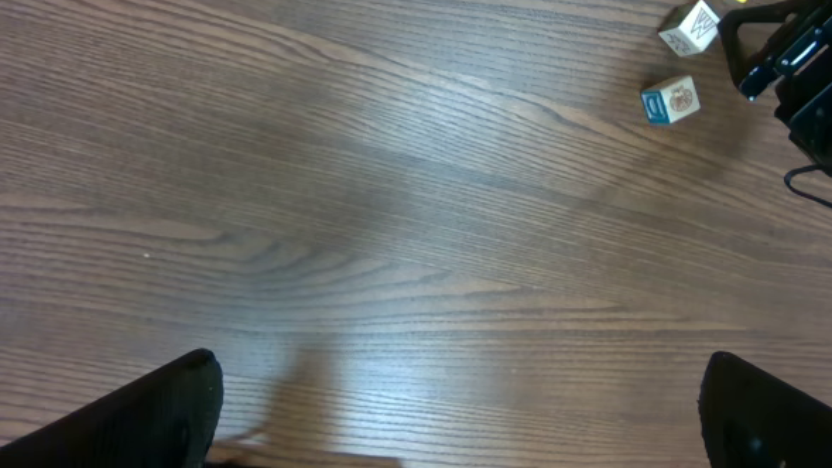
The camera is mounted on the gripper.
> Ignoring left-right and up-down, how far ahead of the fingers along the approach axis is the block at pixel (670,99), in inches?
12.1 in or so.
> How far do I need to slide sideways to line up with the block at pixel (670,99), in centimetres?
I'd say 17.7 cm to the right.
